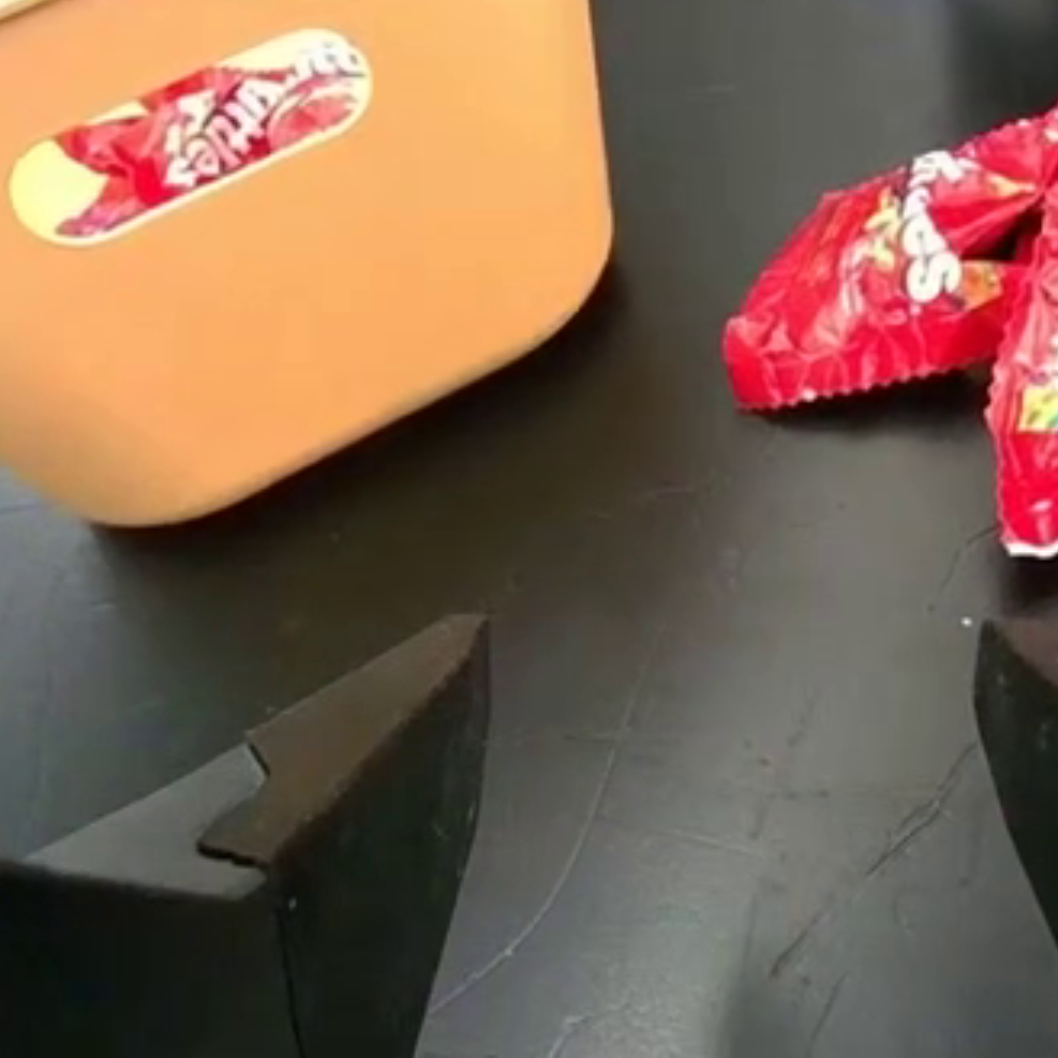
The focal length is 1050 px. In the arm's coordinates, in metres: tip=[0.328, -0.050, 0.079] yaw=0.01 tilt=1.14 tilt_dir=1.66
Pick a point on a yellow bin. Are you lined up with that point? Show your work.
Yellow bin: at (139, 159)
Spot straight below the gripper: (789, 941)
Offset right in the picture ≈ -0.090 m
Offset up in the picture ≈ 0.095 m
Picture right, in the arm's axes = (cos(yaw), sin(yaw)) = (cos(0.01), sin(0.01)) = (1.000, 0.010)
Picture up, in the arm's axes = (-sin(yaw), cos(yaw)) = (-0.010, 1.000)
Move = offset right × picture right + offset up × picture up = -0.090 × (1.000, 0.010) + 0.095 × (-0.010, 1.000) = (-0.091, 0.094) m
New position = tip + move = (0.328, -0.050) + (-0.091, 0.094) = (0.237, 0.044) m
Distance to move = √((-0.091)² + 0.094²) = 0.131 m
Lined up (within 0.02 m)? 0.131 ≥ 0.02, so no
